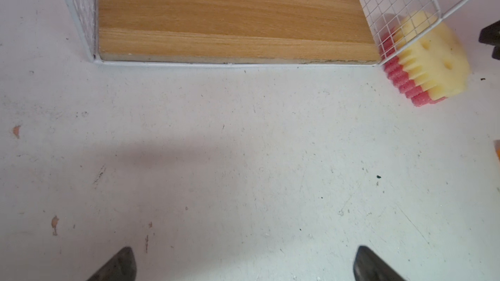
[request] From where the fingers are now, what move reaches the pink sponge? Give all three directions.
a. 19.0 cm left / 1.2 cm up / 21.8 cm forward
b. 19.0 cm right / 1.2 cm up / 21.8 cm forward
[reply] b
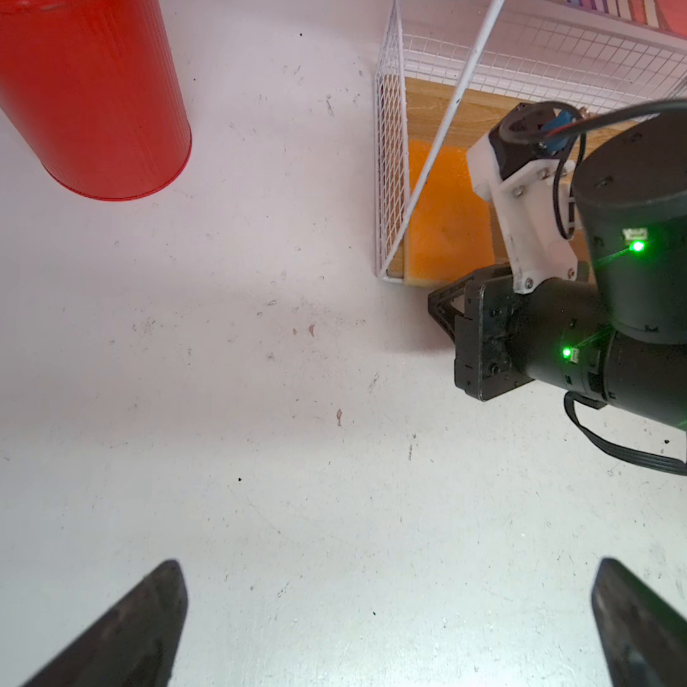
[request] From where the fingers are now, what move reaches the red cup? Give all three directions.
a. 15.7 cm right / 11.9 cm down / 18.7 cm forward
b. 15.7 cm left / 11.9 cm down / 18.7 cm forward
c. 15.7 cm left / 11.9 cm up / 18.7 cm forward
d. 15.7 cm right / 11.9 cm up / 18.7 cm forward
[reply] c
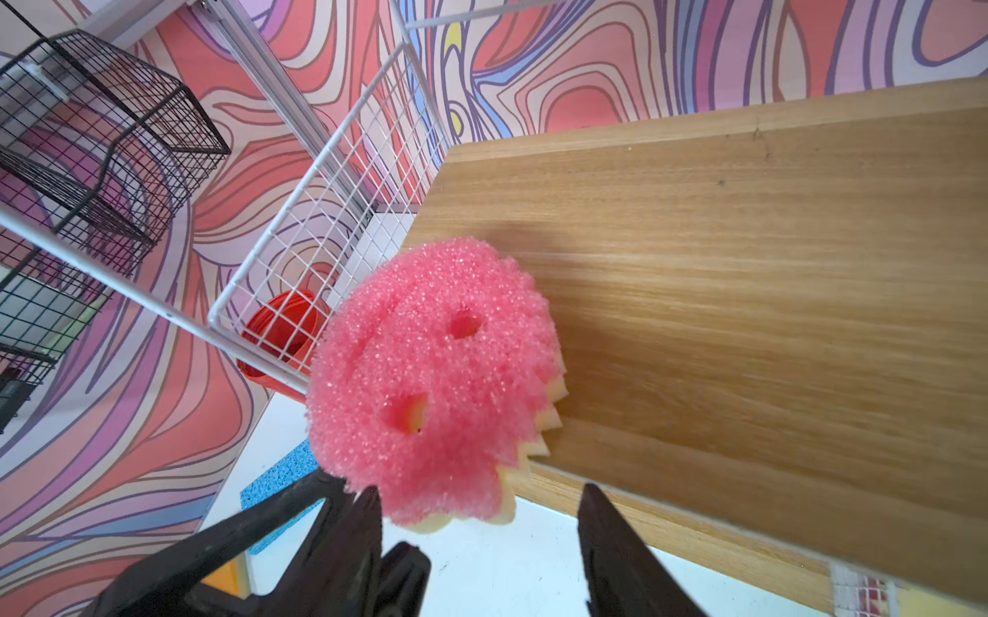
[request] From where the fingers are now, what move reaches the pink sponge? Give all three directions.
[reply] 1.2 cm left / 1.4 cm up / 3.9 cm forward.
